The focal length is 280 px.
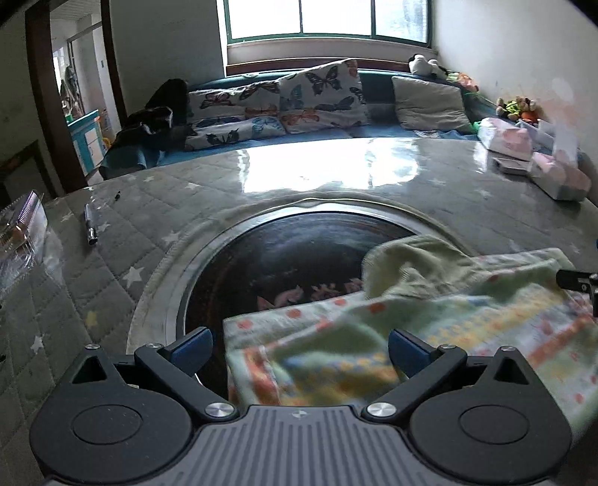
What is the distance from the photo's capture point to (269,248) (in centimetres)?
25.4

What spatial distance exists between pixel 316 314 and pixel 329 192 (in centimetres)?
17.5

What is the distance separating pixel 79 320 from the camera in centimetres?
19.5

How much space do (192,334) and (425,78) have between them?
2.328m

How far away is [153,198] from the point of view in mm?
347

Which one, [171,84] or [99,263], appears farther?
[171,84]

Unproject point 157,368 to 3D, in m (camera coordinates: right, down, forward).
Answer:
(-0.046, 0.033, 0.076)

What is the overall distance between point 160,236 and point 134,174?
0.836 feet

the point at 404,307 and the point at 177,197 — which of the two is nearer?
the point at 404,307

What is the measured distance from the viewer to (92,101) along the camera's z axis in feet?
8.447

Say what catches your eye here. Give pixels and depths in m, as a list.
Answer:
- patterned garment (411, 322): 0.166 m

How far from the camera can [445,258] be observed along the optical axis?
21.6cm

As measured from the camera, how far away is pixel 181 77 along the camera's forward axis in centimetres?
148.9

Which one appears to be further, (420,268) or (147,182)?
(147,182)

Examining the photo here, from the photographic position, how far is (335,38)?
190.0 cm

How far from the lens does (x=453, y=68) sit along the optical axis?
1.891m

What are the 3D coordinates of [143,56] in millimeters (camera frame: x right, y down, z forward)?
(-1101, -1451, 1299)

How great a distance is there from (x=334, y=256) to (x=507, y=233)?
0.685 ft
